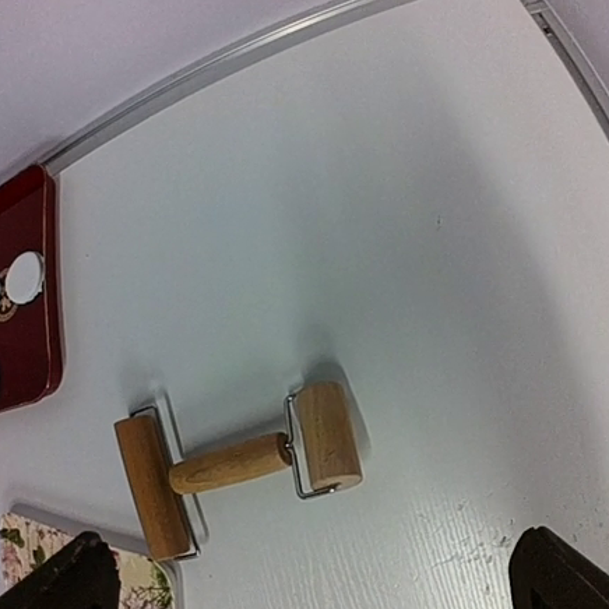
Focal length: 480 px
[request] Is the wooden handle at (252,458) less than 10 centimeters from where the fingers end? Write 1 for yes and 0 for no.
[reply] 0
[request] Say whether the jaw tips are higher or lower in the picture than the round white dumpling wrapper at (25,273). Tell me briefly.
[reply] The jaw tips are lower in the picture.
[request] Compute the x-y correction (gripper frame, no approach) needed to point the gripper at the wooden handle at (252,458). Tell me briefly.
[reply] Shift 43 millimeters to the left and 116 millimeters down.
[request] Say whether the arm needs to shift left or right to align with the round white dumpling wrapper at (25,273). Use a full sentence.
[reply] To reach the round white dumpling wrapper at (25,273), the hand has to go left.
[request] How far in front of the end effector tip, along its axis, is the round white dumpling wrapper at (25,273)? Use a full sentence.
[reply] Moving straight along its axis, the tool tip reaches the level of the round white dumpling wrapper at (25,273) after 322 millimeters.
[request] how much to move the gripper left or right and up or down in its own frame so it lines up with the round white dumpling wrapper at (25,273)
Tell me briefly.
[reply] You'd move 284 millimeters to the left and 52 millimeters down.
